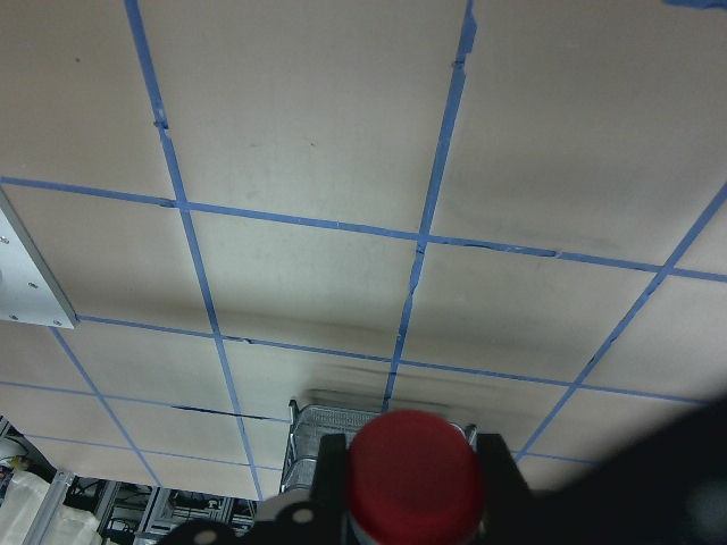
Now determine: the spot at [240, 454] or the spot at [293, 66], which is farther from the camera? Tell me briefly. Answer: Looks like the spot at [240, 454].
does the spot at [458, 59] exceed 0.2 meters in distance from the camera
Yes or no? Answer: Yes.
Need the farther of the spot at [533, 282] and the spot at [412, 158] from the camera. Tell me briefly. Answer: It would be the spot at [533, 282].
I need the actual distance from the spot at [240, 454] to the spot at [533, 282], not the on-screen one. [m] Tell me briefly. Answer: Best guess: 0.728 meters.
